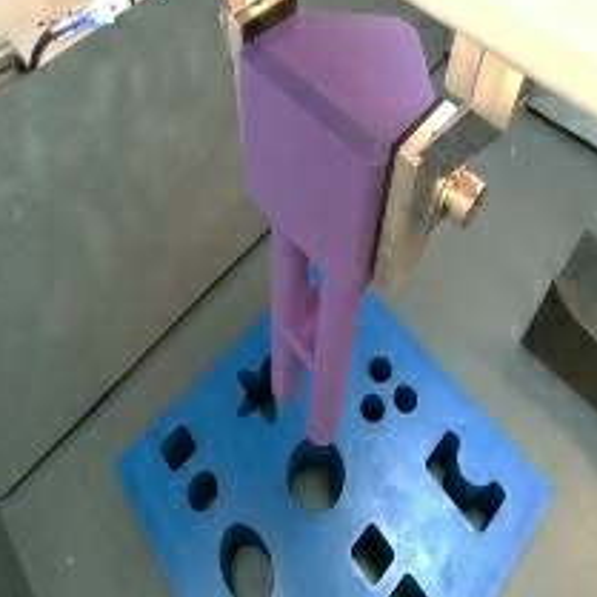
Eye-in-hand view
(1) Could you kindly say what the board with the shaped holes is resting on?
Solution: The blue board is resting on a dark grey surface.
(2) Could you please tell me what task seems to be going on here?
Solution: A gripper seems to be inserting a held piece into a matching hole in a board.
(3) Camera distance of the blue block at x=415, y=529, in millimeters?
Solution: 306 millimeters.
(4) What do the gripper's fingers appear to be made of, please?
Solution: Metal, by the look of it
